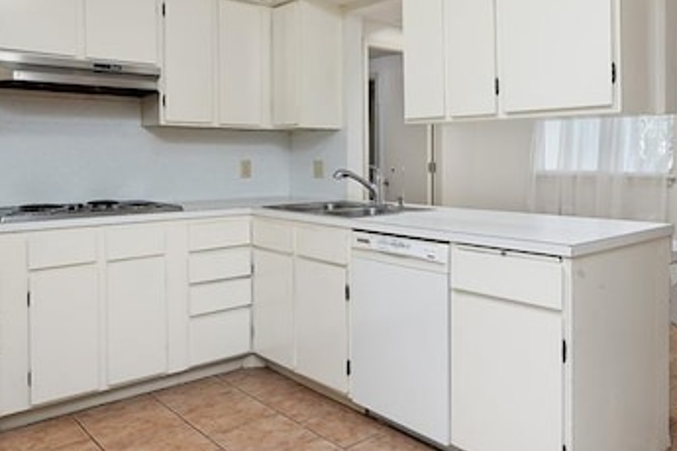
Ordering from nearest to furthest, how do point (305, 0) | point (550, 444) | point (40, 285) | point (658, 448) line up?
point (550, 444), point (658, 448), point (40, 285), point (305, 0)

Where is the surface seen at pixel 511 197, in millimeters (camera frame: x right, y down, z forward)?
(1166, -190, 4052)

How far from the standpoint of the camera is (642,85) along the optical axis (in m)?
2.14

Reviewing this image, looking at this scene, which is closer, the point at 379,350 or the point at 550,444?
the point at 550,444

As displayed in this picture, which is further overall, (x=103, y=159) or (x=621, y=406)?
(x=103, y=159)

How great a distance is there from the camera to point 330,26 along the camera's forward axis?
3.76 m

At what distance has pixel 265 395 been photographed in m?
3.17

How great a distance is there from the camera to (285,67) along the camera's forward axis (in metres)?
3.76

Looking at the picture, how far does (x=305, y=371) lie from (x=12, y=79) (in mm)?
1852

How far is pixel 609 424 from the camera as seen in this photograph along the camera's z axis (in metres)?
1.98

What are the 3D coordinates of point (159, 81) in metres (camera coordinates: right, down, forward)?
(-0.92, -0.77, 3.48)

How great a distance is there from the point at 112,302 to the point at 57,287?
0.79 ft

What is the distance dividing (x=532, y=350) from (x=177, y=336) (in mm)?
1933

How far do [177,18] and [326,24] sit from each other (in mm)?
825

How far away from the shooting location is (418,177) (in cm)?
533

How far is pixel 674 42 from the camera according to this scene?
2221mm

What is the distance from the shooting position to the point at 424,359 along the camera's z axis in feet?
7.71

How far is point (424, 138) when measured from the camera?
5.15 m

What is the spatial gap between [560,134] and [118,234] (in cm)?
260

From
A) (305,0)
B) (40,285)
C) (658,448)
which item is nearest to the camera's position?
(658,448)

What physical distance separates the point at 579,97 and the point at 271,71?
86.4 inches

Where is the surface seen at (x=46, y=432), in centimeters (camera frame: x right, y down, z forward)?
(-118, 85, 293)

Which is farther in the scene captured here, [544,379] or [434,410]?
[434,410]
